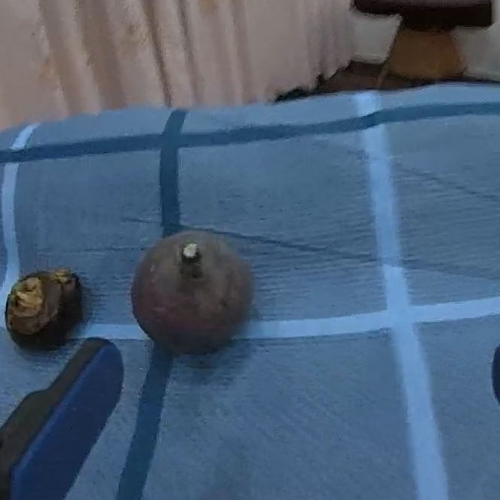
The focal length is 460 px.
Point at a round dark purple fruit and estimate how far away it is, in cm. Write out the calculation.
Position in the image: (191, 293)
Opposite edges: (150, 248), (231, 335)
Size in the image = sqrt((231 - 150)^2 + (335 - 248)^2) = 119 px
Real size ≈ 4.7 cm
Distance from the camera = focal length * real size / size in the image = 460 * 4.7 / 119 = 18.2 cm
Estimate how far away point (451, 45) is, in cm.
181.0
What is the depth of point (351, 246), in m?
0.217
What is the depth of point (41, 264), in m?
0.226
